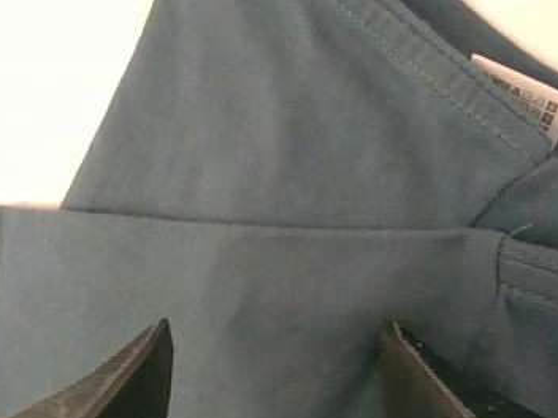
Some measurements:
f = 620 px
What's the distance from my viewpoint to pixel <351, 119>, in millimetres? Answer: 160 millimetres
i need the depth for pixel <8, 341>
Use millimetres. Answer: 210 millimetres
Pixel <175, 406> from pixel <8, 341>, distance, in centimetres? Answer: 7.2 centimetres
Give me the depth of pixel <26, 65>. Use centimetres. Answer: 22.2 centimetres
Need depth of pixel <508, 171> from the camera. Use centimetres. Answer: 14.2 centimetres
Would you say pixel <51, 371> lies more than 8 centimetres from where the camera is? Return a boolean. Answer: true
